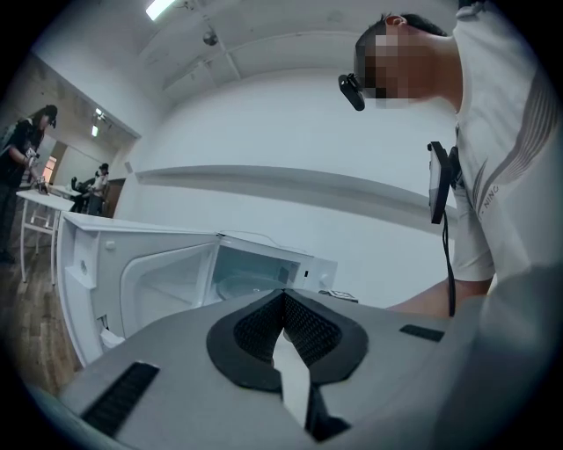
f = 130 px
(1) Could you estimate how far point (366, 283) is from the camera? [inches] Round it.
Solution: 27in
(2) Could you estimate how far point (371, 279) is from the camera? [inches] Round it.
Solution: 27in
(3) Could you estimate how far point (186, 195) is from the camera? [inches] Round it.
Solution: 45in
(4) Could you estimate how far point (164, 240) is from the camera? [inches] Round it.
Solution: 4in
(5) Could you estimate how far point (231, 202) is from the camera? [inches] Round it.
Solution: 39in
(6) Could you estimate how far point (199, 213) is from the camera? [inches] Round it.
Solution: 42in
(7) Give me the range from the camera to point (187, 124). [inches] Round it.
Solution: 48in
